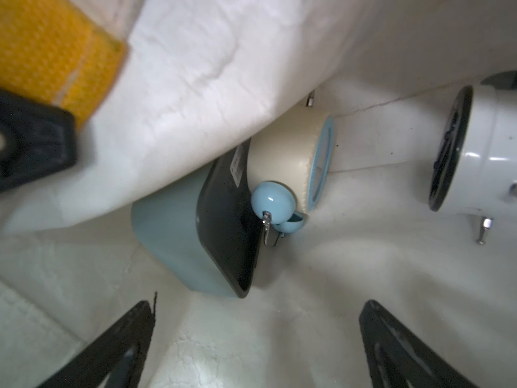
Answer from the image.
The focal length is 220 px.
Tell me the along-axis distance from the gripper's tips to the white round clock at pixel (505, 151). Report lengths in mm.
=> 49mm
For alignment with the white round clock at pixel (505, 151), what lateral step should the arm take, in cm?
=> Right by 13cm
